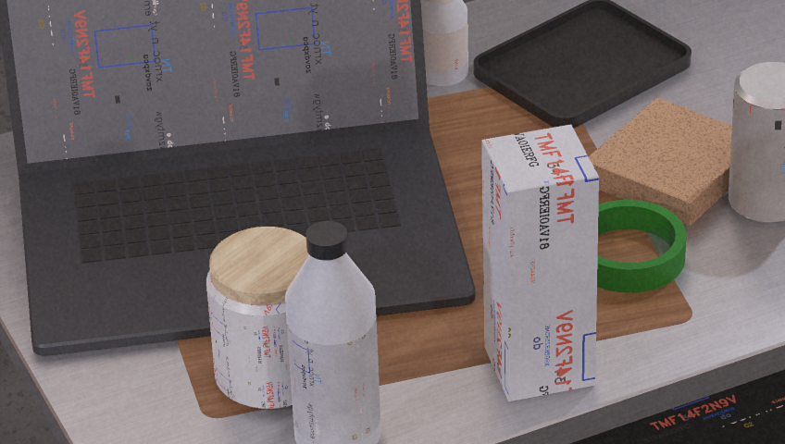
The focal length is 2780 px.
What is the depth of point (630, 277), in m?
2.225
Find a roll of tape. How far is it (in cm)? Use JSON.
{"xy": [644, 270], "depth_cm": 222.2}
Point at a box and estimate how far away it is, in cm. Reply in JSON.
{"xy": [667, 160], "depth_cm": 233.4}
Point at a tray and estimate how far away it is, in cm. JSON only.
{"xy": [581, 63], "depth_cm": 249.4}
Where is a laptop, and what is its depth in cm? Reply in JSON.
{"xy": [217, 154], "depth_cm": 238.3}
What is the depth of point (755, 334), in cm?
218.8
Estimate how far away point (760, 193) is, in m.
2.282
